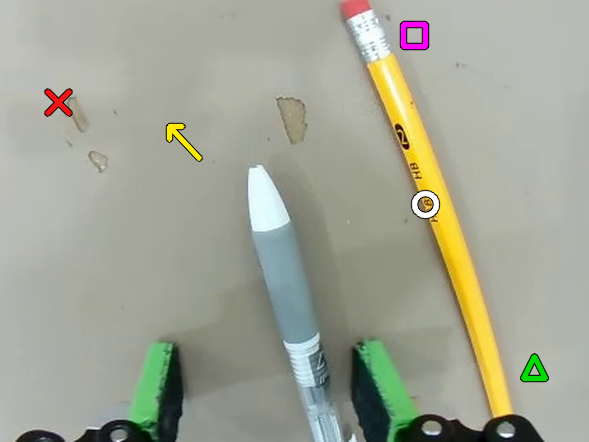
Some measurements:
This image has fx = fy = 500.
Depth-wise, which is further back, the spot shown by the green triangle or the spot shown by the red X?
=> the spot shown by the green triangle
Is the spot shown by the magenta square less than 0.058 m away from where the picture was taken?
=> nope
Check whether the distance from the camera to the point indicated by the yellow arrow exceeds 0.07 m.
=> yep
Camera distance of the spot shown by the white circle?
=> 0.134 m
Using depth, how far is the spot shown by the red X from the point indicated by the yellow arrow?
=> 0.032 m
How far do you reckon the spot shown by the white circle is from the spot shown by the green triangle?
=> 0.076 m
